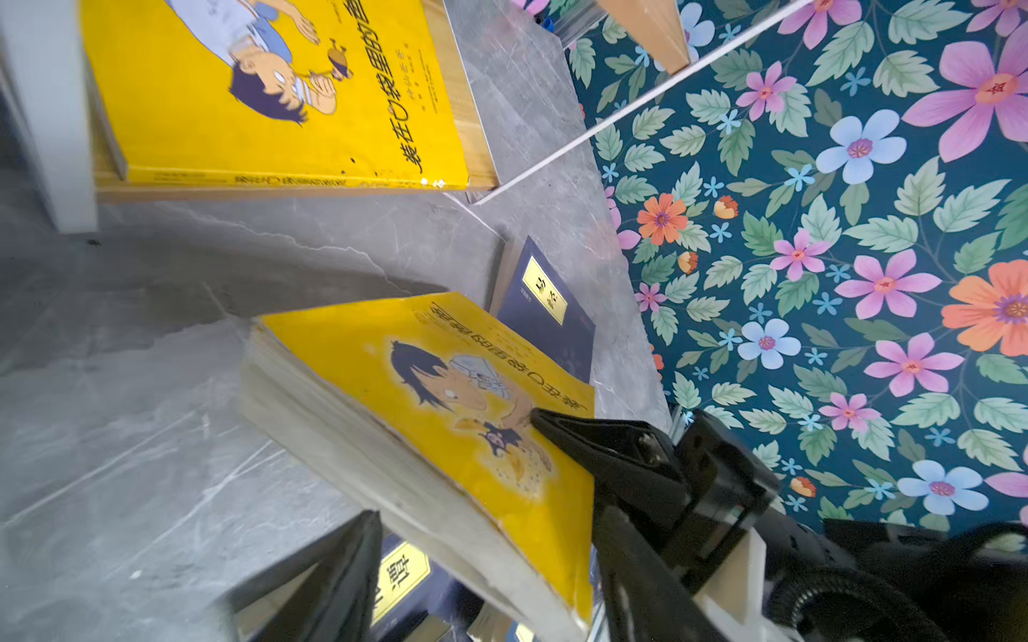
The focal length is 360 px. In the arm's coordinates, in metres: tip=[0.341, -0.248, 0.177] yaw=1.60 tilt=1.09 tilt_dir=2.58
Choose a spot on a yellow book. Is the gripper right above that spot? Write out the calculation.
Yellow book: pixel (434, 389)
Spot straight below the gripper: (274, 502)
Offset right in the image ≈ 0.016 m
Offset up in the image ≈ 0.045 m
Image right, in the arm's axes = (cos(yaw), sin(yaw)) = (cos(1.60), sin(1.60)) = (-0.029, 1.000)
Image up, in the arm's axes = (-sin(yaw), cos(yaw)) = (-1.000, -0.029)
Move = offset right * image right + offset up * image up = 0.016 * (-0.029, 1.000) + 0.045 * (-1.000, -0.029) = (-0.045, 0.015) m
New position = tip + move = (0.341, -0.248) + (-0.045, 0.015) = (0.296, -0.233) m
Distance to move = sqrt((-0.045)^2 + 0.015^2) = 0.047 m
Lined up (within 0.02 m)? 0.047 >= 0.02, so no
